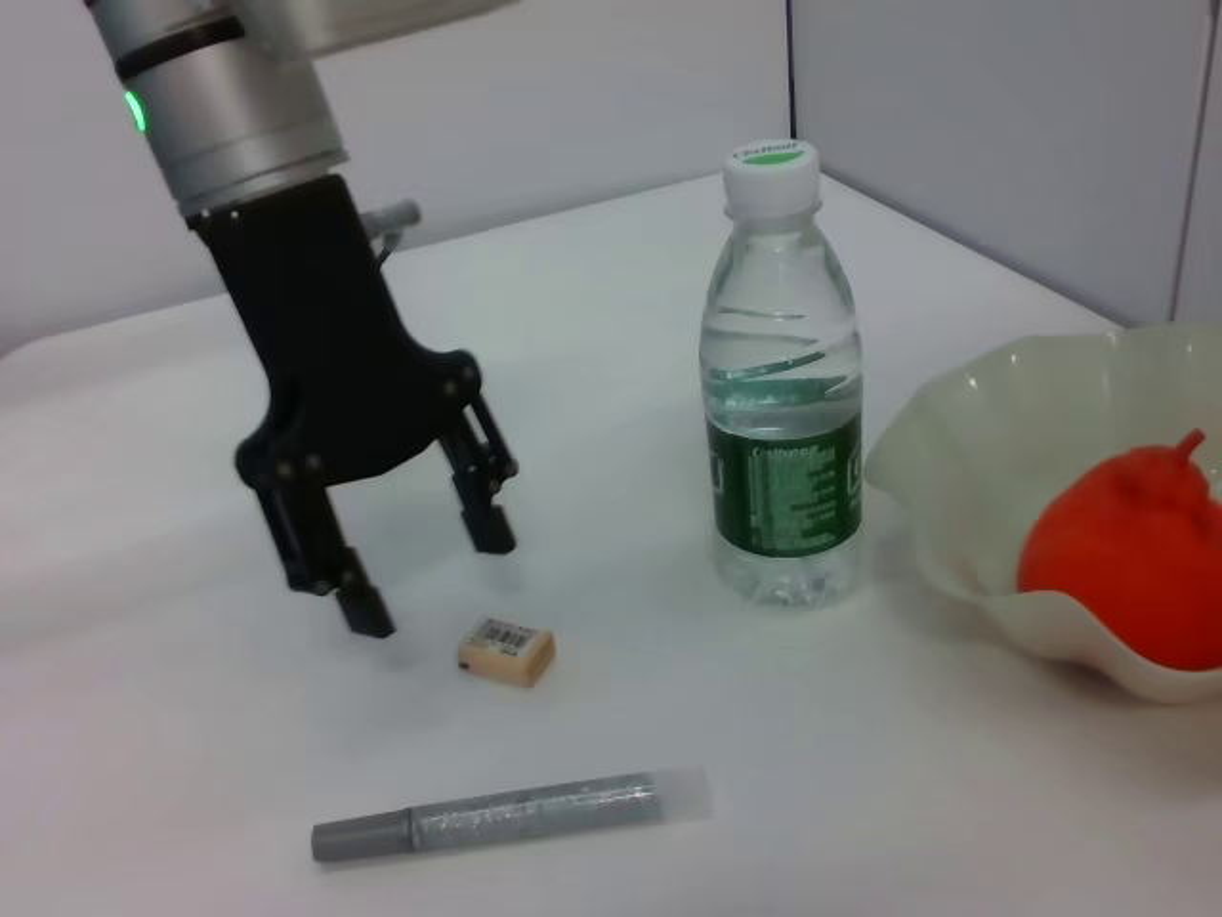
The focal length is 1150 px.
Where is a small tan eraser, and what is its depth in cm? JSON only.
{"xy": [506, 652], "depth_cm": 44.2}
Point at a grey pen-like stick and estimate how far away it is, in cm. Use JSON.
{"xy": [512, 812], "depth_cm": 38.0}
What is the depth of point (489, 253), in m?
0.831
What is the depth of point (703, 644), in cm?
45.2
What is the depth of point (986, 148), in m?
0.705
